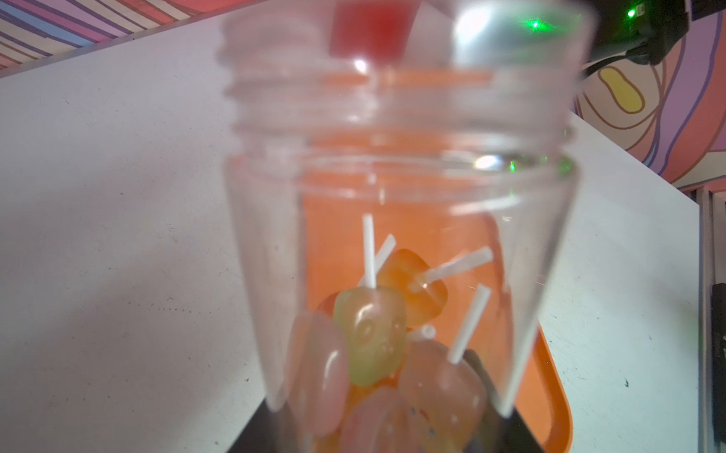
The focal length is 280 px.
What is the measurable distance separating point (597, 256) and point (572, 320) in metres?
0.102

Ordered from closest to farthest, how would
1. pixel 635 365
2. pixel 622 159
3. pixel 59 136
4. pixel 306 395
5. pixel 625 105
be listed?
pixel 306 395 < pixel 59 136 < pixel 635 365 < pixel 622 159 < pixel 625 105

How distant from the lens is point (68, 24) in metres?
0.299

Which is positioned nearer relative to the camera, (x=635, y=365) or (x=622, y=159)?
(x=635, y=365)

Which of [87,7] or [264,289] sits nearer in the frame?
[264,289]

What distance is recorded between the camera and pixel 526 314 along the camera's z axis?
10.93 inches

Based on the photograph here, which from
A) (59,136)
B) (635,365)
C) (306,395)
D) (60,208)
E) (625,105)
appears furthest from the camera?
(625,105)

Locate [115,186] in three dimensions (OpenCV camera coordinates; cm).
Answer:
(-21.3, -3.2, 24.0)

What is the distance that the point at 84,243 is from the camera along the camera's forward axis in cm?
21.5

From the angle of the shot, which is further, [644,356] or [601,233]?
[601,233]

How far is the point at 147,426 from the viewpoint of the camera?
179 mm

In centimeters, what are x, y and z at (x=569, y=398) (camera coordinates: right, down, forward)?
(18.6, 14.5, 25.1)

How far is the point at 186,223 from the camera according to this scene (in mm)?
240

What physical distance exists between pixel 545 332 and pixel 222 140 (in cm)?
37.2

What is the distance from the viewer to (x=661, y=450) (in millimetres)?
250

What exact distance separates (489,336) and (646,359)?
0.185 metres

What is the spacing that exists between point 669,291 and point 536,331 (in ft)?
0.730

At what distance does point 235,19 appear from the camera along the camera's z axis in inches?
14.72

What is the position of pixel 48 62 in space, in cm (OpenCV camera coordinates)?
(-32.0, -15.6, 28.3)

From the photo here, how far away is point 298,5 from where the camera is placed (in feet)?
1.389

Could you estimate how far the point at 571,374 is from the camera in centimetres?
26.2

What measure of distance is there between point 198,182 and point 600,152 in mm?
573

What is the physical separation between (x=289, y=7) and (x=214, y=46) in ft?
0.476
